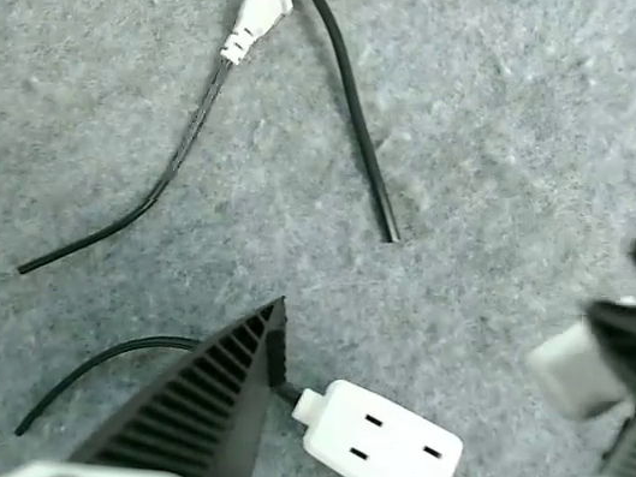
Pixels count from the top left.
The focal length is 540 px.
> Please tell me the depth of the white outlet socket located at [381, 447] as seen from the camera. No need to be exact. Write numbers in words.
eighteen centimetres
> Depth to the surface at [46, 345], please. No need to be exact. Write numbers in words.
twenty-one centimetres
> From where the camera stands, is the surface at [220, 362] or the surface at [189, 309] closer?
the surface at [220, 362]
